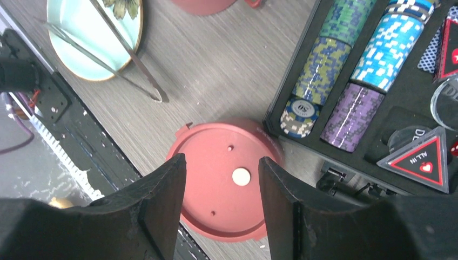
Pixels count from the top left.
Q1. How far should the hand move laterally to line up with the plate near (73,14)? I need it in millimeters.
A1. left: 263 millimeters

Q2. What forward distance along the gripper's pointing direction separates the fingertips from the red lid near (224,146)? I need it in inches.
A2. 3.1 inches

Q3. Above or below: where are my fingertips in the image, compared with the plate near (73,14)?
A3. below

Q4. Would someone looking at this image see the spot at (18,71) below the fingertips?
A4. no

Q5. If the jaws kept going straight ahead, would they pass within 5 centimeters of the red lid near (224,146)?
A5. no

